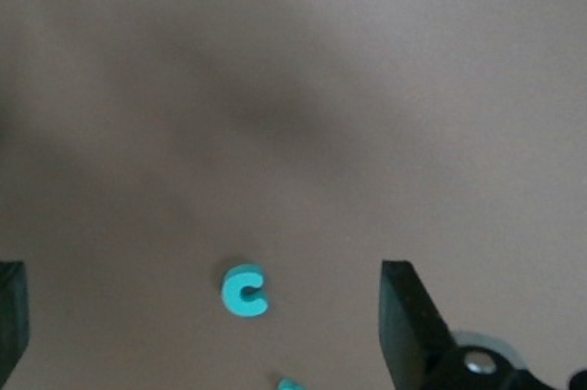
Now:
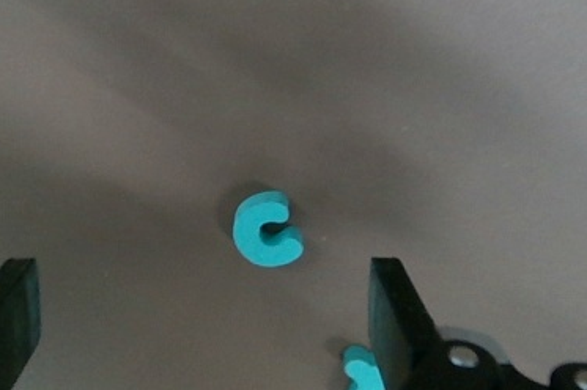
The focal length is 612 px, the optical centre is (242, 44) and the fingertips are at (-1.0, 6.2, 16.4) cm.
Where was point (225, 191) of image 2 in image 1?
[220, 259]
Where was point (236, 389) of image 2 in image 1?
out of view
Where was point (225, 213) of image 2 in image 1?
[218, 275]
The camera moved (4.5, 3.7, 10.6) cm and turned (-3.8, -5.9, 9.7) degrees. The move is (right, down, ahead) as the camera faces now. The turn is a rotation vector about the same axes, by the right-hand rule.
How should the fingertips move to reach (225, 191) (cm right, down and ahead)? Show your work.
In image 1: (220, 259)
Lens distortion: small
With the camera's turn undone = (220, 259) rotated by (3.8, 5.9, -9.7) degrees = (315, 211)
Shift in x = 315 - 225 = 90 px
Pixels from centre = 315 - 242 = 73 px
Depth = (focal length * move right - pixels from centre * move ahead) / shift = (612 * 4.5 - 73 * 10.6) / 90 = (2754 - 773.8) / 90 = 1980.2 / 90 = 22.0 cm
Right of the camera = (x - centre x) * depth / focal length = (225 - 242) * 22.0 / 612 = -0.6 cm
Down from the camera = (y - centre y) * depth / focal length = (191 - 44) * 22.0 / 612 = 5.3 cm
Offset = (right, down, depth) - fingertips = (-0.6, 5.3, 22.0) - (-1.0, 6.2, 16.4) = (0.4, -0.9, 5.6) cm
Between the fingers? no
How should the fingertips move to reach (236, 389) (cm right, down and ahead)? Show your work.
In image 1: out of view, so can't triangulate
Depth by eye ~ 23.1 cm
Right of the camera ~ -0.2 cm
Down from the camera ~ 13.2 cm
Offset = (right, down, depth) - fingertips = (-0.2, 13.2, 23.1) - (-1.0, 6.2, 16.4) = (0.8, 7.0, 6.7) cm
Between the fingers? no
